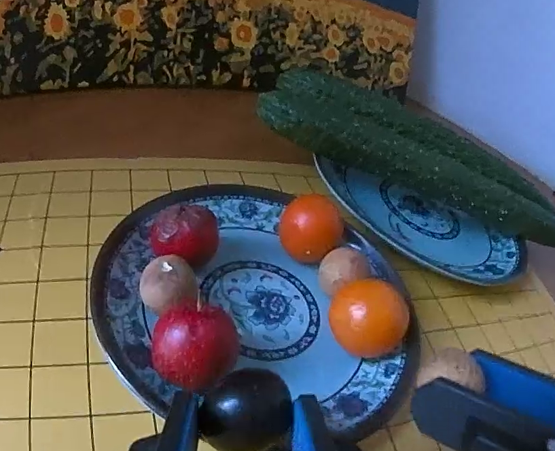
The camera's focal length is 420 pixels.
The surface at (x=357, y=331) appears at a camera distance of 0.161 m.
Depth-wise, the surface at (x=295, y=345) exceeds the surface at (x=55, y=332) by 0.025 m.
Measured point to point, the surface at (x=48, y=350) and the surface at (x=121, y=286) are 0.042 m apart.
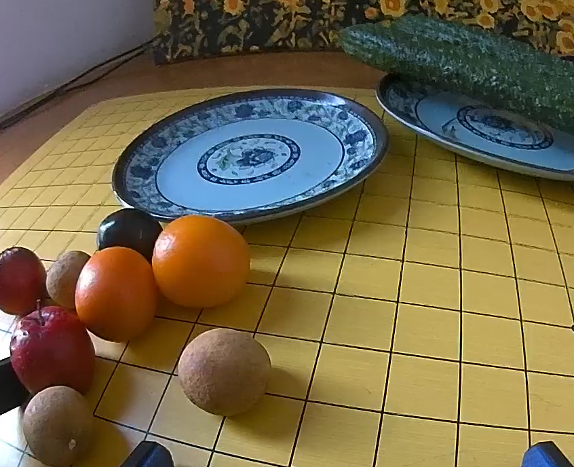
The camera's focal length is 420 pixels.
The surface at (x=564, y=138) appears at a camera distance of 0.235 m.
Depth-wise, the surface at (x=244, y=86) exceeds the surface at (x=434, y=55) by 0.111 m.
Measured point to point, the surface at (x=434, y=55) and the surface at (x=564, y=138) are 0.104 m apart.
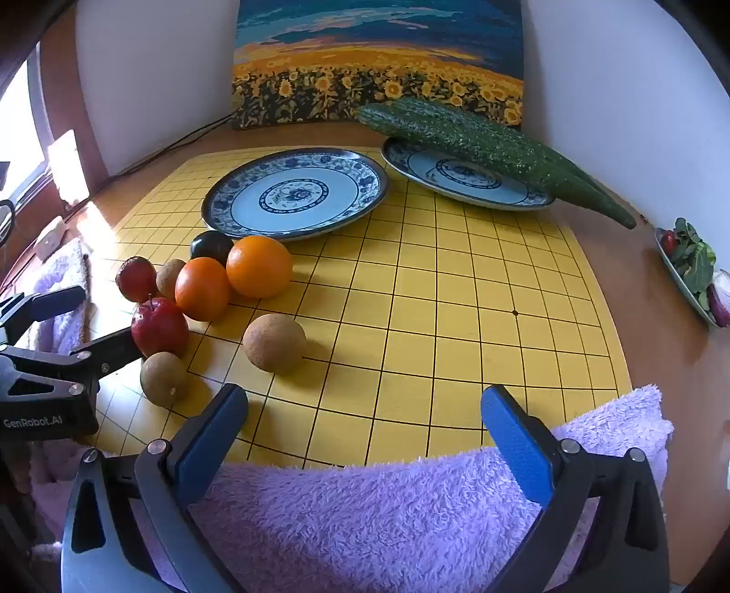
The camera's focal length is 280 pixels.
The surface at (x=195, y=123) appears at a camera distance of 0.390 m.
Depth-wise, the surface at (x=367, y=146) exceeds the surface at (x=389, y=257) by 0.126 m.
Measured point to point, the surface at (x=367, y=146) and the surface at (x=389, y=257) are 0.204 m apart.
